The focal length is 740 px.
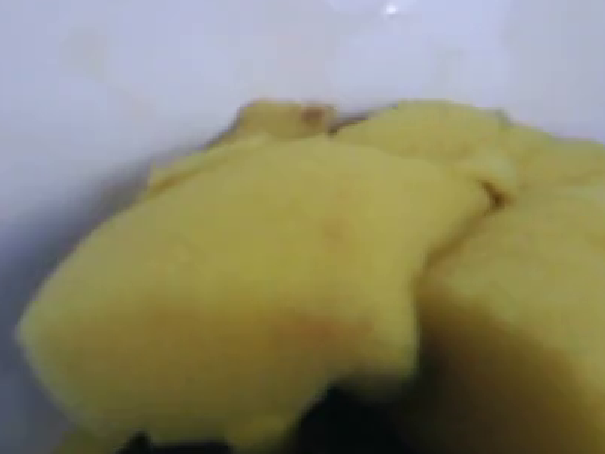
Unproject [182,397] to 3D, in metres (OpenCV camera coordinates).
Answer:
(-0.014, 0.020, 0.088)

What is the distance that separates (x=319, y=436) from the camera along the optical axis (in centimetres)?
9.0

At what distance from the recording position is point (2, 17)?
3.33 inches

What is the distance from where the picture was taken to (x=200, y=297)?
88mm

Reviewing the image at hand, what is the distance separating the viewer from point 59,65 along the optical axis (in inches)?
3.52

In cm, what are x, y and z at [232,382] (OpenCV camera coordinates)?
(-0.8, 1.9, 8.9)

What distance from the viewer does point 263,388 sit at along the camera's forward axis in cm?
9.0

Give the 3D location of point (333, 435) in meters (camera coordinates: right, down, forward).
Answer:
(0.004, 0.025, 0.090)

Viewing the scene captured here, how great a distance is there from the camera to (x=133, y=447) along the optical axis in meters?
0.09

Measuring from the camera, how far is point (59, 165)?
97 mm

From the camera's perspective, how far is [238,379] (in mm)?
89

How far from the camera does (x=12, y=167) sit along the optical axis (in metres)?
0.10
